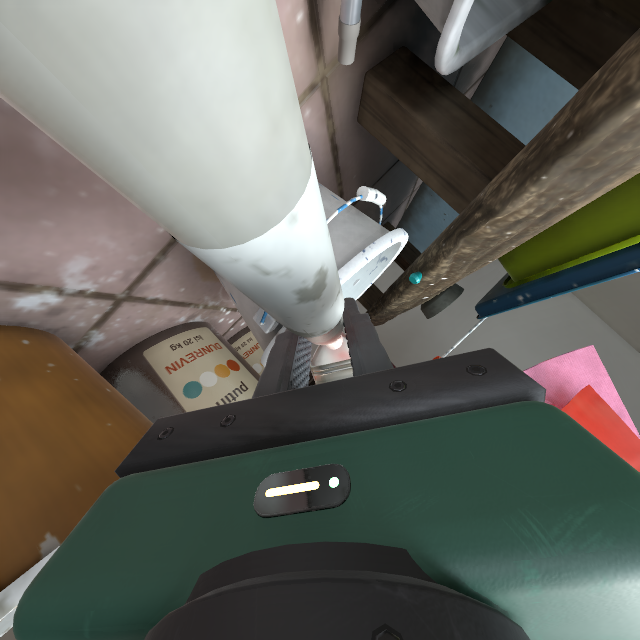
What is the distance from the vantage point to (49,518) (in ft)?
0.58

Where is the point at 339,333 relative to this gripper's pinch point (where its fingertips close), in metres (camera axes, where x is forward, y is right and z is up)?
(-0.042, 0.007, -0.009)

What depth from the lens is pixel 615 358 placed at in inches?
67.77

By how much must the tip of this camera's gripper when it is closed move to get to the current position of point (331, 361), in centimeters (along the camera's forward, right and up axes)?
(2.1, 0.6, -3.7)

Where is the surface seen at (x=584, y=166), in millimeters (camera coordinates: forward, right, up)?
(214, 235, 137)

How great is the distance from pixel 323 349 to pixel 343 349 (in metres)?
0.02

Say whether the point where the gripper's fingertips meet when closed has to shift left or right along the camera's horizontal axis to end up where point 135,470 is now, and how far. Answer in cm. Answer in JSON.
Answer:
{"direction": "left", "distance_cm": 5.4}

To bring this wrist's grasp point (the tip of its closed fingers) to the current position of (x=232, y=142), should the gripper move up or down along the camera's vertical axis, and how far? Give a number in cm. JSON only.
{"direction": "up", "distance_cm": 1.9}

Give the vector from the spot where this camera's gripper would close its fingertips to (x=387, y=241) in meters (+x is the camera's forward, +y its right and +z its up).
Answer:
(0.094, 0.074, 0.090)

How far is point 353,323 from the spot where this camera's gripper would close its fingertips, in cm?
5.4

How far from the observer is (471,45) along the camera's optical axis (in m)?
0.24

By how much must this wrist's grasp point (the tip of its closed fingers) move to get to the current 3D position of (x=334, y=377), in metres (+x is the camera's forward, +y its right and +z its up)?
(0.025, 0.008, -0.052)

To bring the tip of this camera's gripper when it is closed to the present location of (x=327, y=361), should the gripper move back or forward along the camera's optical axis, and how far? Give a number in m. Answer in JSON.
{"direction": "forward", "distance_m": 0.021}

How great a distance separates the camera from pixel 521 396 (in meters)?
0.05

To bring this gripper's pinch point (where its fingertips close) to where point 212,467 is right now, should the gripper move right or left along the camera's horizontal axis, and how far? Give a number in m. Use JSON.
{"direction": "left", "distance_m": 0.030}

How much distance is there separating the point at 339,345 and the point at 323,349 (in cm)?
1.5

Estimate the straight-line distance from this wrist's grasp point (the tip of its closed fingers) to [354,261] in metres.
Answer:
0.10

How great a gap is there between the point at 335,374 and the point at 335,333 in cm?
8.4

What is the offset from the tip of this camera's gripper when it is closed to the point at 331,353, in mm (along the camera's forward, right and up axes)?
(19, 5, -30)

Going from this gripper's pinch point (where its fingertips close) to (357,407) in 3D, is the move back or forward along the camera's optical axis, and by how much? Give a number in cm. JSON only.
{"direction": "back", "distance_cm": 12.3}
